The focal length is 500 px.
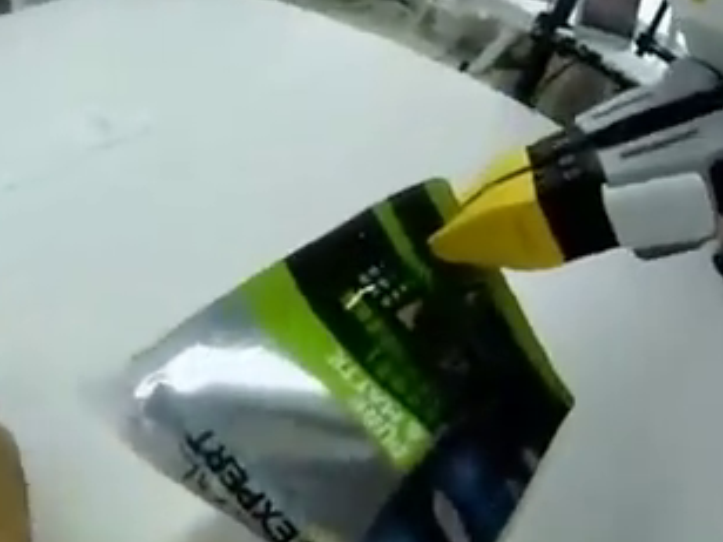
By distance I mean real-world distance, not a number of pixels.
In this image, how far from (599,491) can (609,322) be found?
0.463ft

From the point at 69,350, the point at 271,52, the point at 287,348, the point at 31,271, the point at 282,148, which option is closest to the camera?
the point at 287,348

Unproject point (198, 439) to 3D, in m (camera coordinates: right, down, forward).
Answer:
(-0.042, 0.042, 0.116)

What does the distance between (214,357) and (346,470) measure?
0.161ft

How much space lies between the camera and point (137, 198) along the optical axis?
30.3cm

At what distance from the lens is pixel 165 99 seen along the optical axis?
1.362 feet

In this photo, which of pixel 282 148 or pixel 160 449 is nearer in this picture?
pixel 160 449

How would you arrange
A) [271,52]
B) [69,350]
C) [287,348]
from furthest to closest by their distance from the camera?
[271,52] → [69,350] → [287,348]

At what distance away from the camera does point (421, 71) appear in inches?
24.47

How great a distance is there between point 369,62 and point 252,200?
1.188 feet

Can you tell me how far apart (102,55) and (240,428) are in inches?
21.30

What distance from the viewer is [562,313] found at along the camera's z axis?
318 millimetres

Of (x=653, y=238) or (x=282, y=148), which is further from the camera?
(x=282, y=148)

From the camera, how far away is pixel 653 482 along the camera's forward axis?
23.3 centimetres

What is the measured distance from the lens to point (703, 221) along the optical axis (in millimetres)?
112

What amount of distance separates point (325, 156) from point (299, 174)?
0.131ft

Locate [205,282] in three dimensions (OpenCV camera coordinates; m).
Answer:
(-0.084, 0.005, 0.261)

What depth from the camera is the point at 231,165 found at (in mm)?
351

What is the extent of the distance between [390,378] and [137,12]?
0.737 m

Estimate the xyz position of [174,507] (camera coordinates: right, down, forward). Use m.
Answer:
(-0.073, 0.091, 0.169)

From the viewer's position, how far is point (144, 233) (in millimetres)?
280

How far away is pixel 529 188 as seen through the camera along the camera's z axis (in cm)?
14.5

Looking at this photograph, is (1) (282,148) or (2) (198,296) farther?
(1) (282,148)
